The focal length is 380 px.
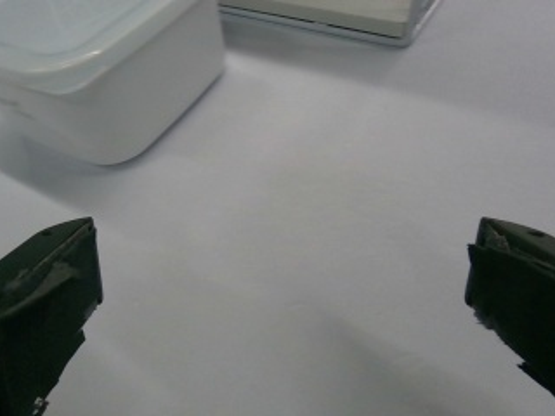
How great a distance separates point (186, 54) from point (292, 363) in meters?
0.162

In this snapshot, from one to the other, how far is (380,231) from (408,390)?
62mm

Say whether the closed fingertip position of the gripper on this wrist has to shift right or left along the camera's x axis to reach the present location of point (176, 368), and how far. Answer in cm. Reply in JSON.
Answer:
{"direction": "left", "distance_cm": 3.7}

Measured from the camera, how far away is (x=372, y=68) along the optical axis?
9.12 inches

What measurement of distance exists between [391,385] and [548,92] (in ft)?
0.582

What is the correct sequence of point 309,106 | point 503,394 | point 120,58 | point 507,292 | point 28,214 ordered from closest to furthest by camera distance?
point 507,292 → point 503,394 → point 120,58 → point 28,214 → point 309,106

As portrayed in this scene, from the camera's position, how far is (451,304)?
5.68 inches

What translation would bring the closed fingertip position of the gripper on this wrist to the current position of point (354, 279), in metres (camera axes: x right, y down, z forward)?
(0.030, 0.022, 0.040)

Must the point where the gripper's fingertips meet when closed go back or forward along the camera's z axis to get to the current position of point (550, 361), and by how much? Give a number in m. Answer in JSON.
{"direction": "back", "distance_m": 0.040}

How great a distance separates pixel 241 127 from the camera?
0.210 m

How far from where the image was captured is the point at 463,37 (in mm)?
244

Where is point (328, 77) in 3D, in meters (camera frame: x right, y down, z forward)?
(0.031, -0.079, 0.231)

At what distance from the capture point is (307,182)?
183 millimetres

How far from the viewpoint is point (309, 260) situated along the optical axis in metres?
0.158

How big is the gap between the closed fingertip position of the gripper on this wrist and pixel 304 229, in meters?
0.056

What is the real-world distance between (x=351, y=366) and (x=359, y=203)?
71 millimetres

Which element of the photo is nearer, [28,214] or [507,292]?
[507,292]

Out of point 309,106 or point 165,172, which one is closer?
point 165,172

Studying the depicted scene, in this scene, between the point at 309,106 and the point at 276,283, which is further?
the point at 309,106

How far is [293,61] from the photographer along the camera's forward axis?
0.242 metres

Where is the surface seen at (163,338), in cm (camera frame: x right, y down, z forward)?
(-4.4, 5.0, 14.2)

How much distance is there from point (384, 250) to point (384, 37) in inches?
5.91

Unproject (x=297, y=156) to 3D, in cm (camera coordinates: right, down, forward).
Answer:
(1.0, -2.6, 19.4)

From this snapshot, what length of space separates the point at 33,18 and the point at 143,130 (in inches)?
2.84

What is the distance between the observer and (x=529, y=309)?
0.076 m

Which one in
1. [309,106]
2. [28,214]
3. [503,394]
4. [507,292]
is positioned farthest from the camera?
[309,106]

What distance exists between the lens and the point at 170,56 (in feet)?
0.621
